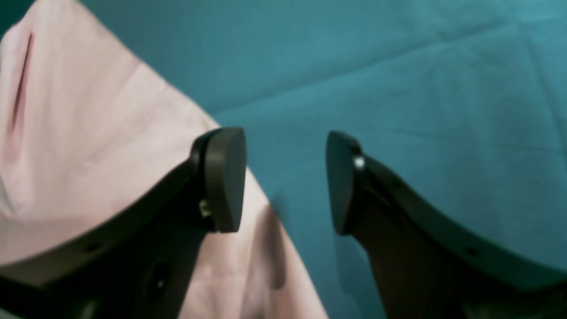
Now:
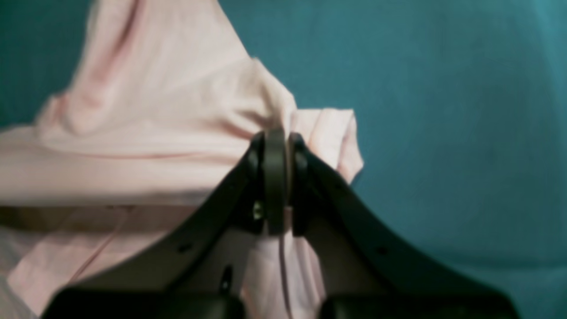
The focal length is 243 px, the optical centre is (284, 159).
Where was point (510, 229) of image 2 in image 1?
out of view
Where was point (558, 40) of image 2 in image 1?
[495, 198]
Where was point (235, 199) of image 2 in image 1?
on the gripper
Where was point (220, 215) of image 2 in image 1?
on the gripper
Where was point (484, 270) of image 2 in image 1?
out of view
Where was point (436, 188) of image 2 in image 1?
out of view
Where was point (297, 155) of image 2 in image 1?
on the gripper
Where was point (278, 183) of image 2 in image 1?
on the gripper
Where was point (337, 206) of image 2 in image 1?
on the gripper
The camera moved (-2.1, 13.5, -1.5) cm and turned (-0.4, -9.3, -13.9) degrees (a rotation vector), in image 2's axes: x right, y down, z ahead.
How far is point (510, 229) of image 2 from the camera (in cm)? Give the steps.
Match in image 1: out of view, so can't triangulate
Estimated depth ≈ 13.2 cm
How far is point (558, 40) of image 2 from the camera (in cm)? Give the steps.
Match in image 1: (495, 198)
Lens distortion: too large to triangulate
Estimated depth ≈ 14.9 cm
